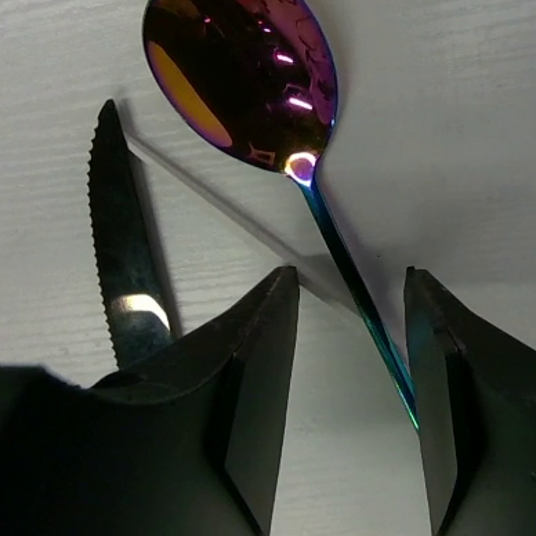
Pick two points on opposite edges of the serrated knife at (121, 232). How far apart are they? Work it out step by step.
Real size ≈ 1.5 cm
Edges: (92, 239), (146, 227)
Size in the image = √((146 − 92)² + (239 − 227)²) = 55 px
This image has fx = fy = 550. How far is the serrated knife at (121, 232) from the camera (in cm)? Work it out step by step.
Depth = focal length × real size ÷ size in the image = 550 × 1.5 ÷ 55 = 15.0 cm
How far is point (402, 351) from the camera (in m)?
0.160
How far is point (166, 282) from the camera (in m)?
0.156
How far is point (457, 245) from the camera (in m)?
0.150
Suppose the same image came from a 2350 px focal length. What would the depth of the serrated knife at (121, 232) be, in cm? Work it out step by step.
Depth = focal length × real size ÷ size in the image = 2350 × 1.5 ÷ 55 = 64.1 cm
